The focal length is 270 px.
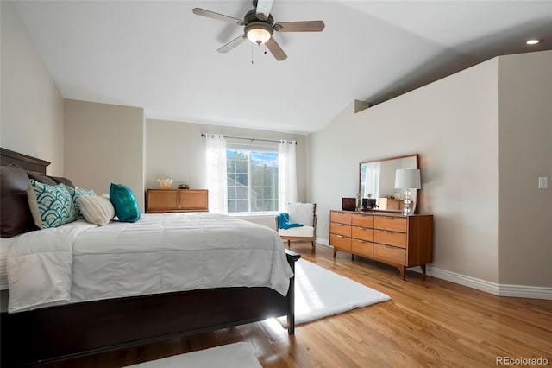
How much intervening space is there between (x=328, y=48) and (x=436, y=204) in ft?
8.16

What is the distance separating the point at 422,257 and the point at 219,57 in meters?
3.68

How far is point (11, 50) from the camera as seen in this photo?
251cm

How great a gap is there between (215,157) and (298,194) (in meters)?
2.11

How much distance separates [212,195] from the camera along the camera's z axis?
213 inches

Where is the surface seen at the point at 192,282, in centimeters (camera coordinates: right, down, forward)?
(-53, 62, 171)

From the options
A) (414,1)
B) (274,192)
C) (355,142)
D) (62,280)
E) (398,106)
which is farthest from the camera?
(274,192)

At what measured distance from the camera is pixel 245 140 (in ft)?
19.0

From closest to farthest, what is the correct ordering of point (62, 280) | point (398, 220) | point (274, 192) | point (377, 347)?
point (62, 280)
point (377, 347)
point (398, 220)
point (274, 192)

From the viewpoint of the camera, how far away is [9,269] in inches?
53.1

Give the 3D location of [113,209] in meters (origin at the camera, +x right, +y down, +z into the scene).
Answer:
(-1.43, 0.22, 2.38)

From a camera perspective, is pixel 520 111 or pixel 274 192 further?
pixel 274 192

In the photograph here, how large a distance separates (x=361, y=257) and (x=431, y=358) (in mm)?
2743

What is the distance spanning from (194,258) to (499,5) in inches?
143

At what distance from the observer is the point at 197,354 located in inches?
68.9

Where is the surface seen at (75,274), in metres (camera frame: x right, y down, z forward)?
(-1.10, 0.50, 1.49)

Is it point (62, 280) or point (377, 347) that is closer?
point (62, 280)

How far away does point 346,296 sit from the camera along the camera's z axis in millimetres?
2734

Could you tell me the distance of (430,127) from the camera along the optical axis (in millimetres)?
3621

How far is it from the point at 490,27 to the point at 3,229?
180 inches

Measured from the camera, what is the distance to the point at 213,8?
9.51 feet

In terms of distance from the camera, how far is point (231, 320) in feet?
6.06

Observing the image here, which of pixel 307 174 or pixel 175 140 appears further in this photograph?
pixel 307 174
